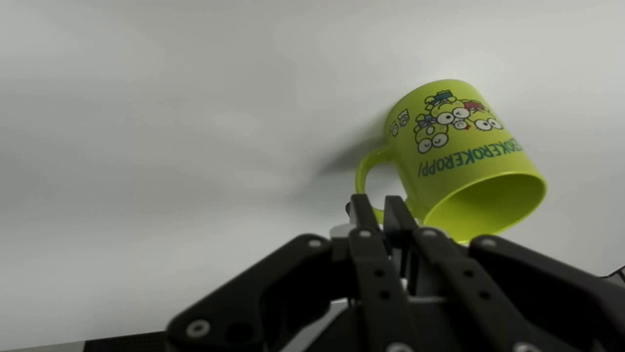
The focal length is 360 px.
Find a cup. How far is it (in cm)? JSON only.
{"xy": [461, 160], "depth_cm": 22.7}
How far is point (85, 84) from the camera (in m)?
0.230
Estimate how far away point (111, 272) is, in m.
0.417
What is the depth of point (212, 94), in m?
0.251
